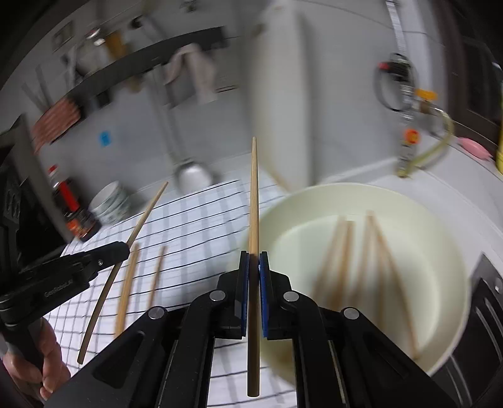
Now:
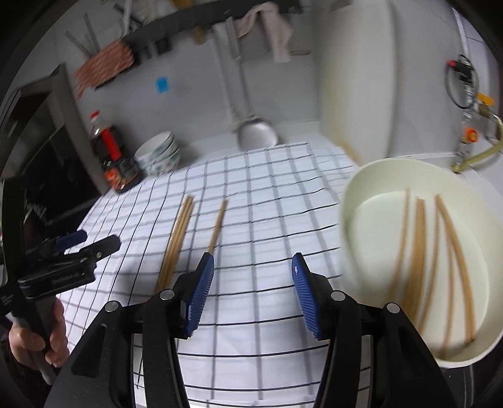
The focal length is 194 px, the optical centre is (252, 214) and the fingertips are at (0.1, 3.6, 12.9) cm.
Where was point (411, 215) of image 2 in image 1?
[335, 239]
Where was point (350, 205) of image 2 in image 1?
[265, 240]
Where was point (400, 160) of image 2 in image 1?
[319, 187]
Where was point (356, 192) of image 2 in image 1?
[272, 227]
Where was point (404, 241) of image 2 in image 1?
[326, 268]
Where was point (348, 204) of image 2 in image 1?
[263, 240]
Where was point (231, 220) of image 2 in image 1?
[169, 265]
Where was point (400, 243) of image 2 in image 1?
[320, 272]
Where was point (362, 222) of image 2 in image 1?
[280, 256]
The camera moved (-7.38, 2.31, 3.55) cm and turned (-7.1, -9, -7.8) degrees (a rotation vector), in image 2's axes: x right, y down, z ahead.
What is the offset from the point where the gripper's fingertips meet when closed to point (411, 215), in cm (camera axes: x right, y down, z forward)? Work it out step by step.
Match in image 1: (335, 239)
Lens distortion: too large to triangulate
Estimated depth ≈ 21.3 cm
Right of the camera ≈ 23.2 cm
Down from the camera ≈ 0.1 cm
From the fingertips = (right, down, depth) − fingertips = (23.2, 0.1, 21.3) − (0.1, 3.6, 12.9) = (23.1, -3.5, 8.4) cm
Would closing now pinch that exact spot? no
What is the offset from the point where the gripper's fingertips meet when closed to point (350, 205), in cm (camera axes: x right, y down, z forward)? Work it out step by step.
Match in image 1: (265, 240)
Lens distortion: too large to triangulate
Estimated depth ≈ 22.3 cm
Right of the camera ≈ 12.4 cm
Down from the camera ≈ -1.2 cm
From the fingertips = (right, down, depth) − fingertips = (12.4, -1.2, 22.3) − (0.1, 3.6, 12.9) = (12.3, -4.8, 9.4) cm
Would closing now pinch that exact spot? no
